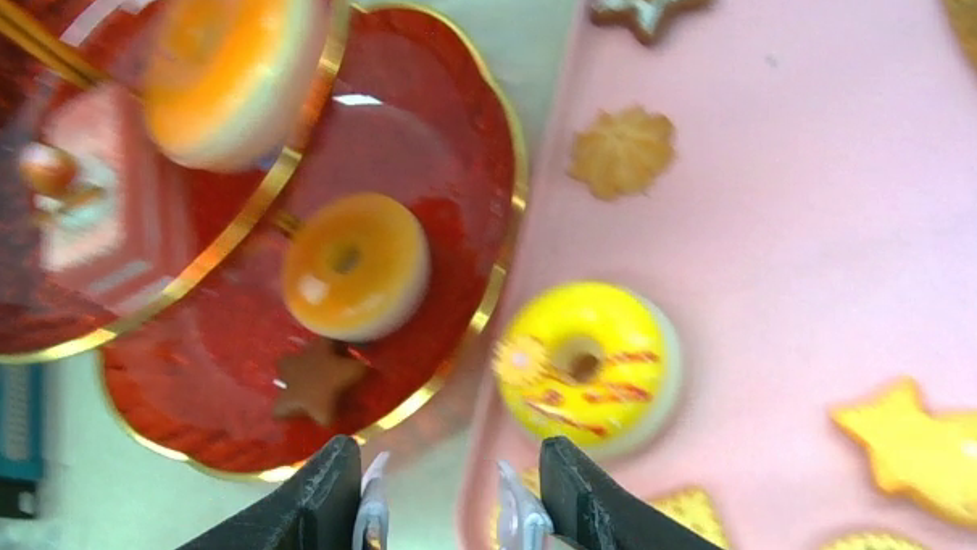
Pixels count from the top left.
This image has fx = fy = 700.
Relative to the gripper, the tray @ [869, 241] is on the right.
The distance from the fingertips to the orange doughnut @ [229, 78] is 4.9 inches.
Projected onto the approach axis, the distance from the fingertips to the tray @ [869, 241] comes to 4.5 inches.
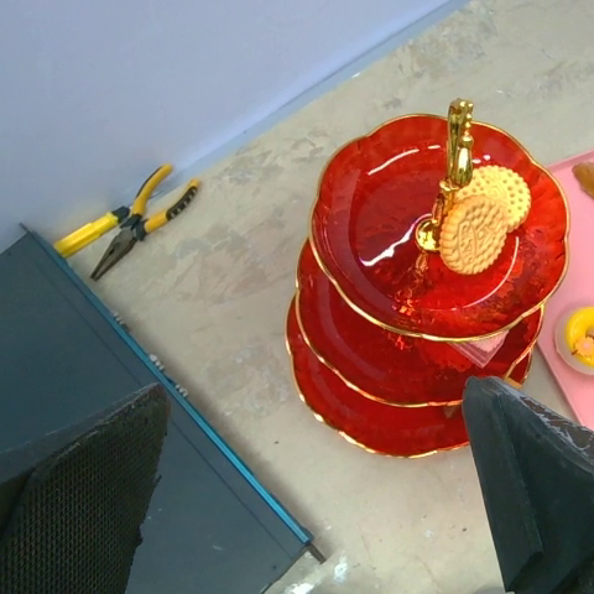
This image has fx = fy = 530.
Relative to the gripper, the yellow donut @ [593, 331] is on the right.
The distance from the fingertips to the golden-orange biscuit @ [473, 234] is 7.7 inches.
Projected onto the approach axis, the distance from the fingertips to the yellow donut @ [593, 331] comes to 9.8 inches.
